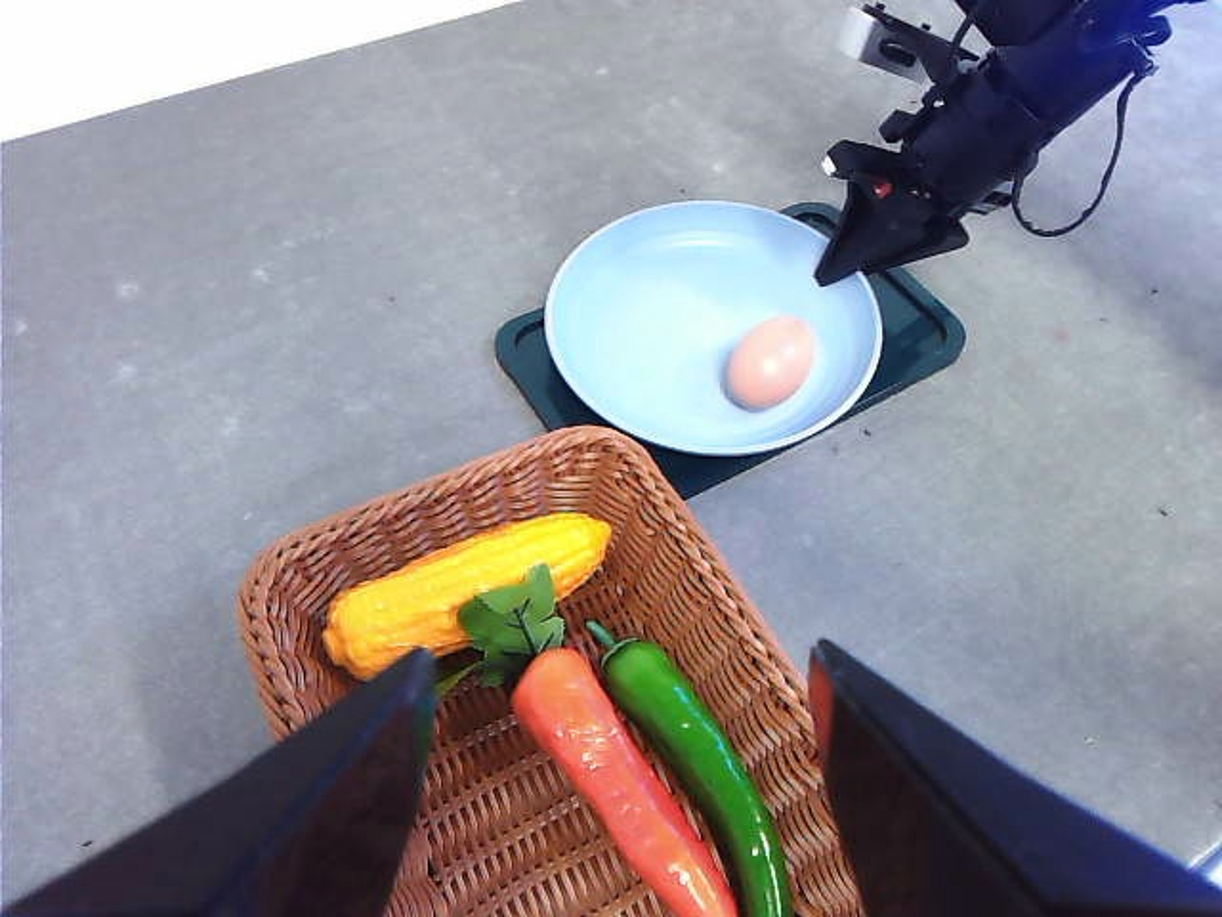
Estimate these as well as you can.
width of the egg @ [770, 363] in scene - 2 inches.
